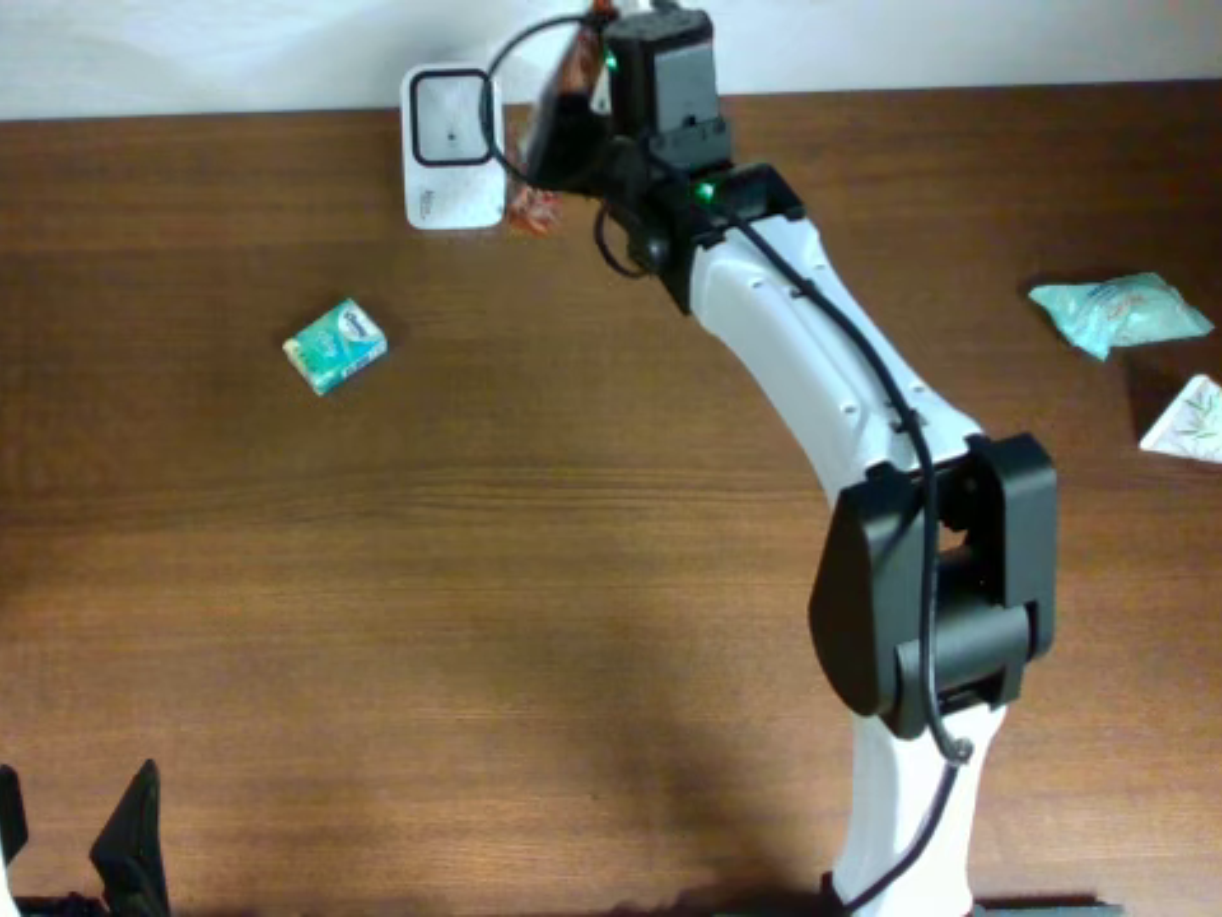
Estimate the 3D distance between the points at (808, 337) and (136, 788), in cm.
40.0
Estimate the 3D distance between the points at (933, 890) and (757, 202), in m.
0.388
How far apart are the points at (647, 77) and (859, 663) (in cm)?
33.8
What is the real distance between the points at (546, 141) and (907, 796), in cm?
45.6
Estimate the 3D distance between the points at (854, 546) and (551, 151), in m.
0.384
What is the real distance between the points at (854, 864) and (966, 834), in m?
0.076
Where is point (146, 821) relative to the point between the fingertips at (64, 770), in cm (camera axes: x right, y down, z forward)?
4.9, 2.0, -2.4
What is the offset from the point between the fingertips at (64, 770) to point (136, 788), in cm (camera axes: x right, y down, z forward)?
4.7, -0.1, -3.6
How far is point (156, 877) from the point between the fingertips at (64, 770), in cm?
8.2
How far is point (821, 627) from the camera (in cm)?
56.4
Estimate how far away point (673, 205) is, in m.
0.637
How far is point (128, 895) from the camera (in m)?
0.542
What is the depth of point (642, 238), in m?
0.650
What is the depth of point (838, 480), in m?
0.534
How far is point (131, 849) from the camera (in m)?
0.534
